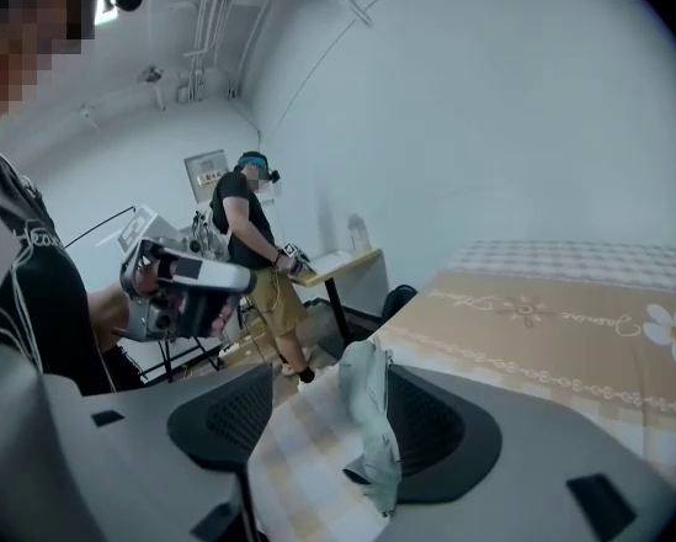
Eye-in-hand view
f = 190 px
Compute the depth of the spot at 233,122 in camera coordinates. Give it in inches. 65.6 inches
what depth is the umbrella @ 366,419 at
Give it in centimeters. 16.8 centimeters
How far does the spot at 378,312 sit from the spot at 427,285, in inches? 43.1 inches
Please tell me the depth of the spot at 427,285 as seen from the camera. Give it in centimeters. 51.8 centimeters
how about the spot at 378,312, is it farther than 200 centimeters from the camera No
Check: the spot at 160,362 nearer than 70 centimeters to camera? No
